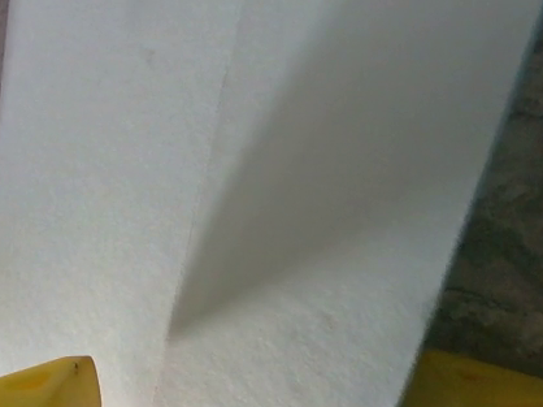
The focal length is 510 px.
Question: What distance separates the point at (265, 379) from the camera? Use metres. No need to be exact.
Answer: 0.10 metres.

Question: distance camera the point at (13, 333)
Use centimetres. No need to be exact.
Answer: 16 centimetres.

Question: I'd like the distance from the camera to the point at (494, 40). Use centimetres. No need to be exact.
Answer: 7 centimetres.

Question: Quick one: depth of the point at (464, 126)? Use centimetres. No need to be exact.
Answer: 7 centimetres.

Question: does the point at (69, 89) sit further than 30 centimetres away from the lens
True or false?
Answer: False.

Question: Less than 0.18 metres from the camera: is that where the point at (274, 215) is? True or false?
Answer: True.

